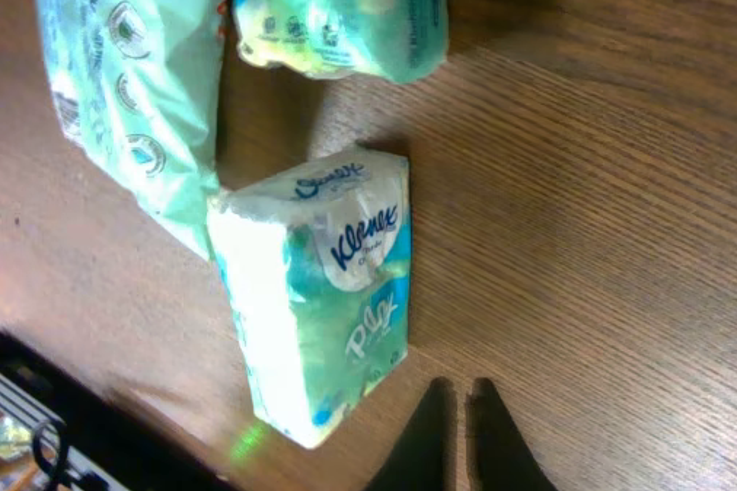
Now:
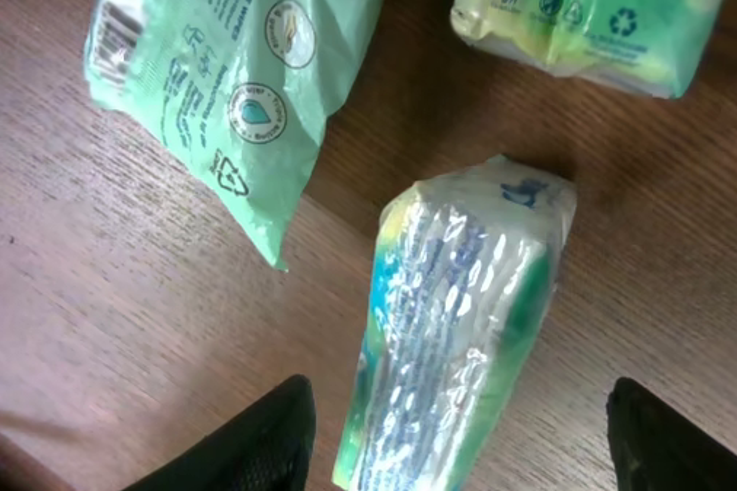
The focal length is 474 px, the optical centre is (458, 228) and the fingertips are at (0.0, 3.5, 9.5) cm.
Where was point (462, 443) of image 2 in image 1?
[305, 379]
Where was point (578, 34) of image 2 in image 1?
[312, 50]
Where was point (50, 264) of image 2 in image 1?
[119, 272]
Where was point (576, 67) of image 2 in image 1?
[332, 73]
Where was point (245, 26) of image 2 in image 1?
[107, 98]
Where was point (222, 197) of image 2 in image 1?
[153, 216]
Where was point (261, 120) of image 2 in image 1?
[146, 159]
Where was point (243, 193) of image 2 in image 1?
[158, 212]
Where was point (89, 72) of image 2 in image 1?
[69, 137]
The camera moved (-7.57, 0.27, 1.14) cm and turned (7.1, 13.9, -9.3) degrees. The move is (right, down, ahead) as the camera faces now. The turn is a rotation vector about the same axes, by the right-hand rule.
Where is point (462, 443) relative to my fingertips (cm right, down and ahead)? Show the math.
In image 1: (305, 379)
Lens distortion: small
Corrected for the turn = (305, 379) rotated by (-7.1, -13.9, 9.3) degrees = (119, 429)
Parallax in x = 119 - 462 = -343 px
Pixels from centre = 119 - 458 = -339 px
Depth = (focal length * move right - pixels from centre * move ahead) / parallax = (474 * (-7.57) - (-339) * 1.14) / (-343) = (-3588.18 - (-386.46)) / (-343) = -3201.72 / (-343) = 9.3 cm
Right of the camera = (x - centre x) * depth / focal length = (462 - 458) * 9.3 / 474 = 0.1 cm
Down from the camera = (y - centre y) * depth / focal length = (443 - 228) * 9.3 / 474 = 4.2 cm
Offset = (right, down, depth) - fingertips = (0.1, 4.2, 9.3) - (0.0, 3.5, 9.5) = (0.1, 0.7, -0.2) cm
Would closing now pinch that exact spot? yes
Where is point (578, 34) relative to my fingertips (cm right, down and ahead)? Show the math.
In image 1: (312, 50)
Lens distortion: small
Corrected for the turn = (312, 50) rotated by (-7.1, -13.9, 9.3) degrees = (213, 68)
Parallax in x = 213 - 578 = -365 px
Pixels from centre = 213 - 458 = -245 px
Depth = (focal length * move right - pixels from centre * move ahead) / parallax = (474 * (-7.57) - (-245) * 1.14) / (-365) = (-3588.18 - (-279.3)) / (-365) = -3308.88 / (-365) = 9.1 cm
Right of the camera = (x - centre x) * depth / focal length = (578 - 458) * 9.1 / 474 = 2.3 cm
Down from the camera = (y - centre y) * depth / focal length = (34 - 228) * 9.1 / 474 = -3.7 cm
Offset = (right, down, depth) - fingertips = (2.3, -3.7, 9.1) - (0.0, 3.5, 9.5) = (2.3, -7.2, -0.4) cm
Would closing now pinch that exact spot? no
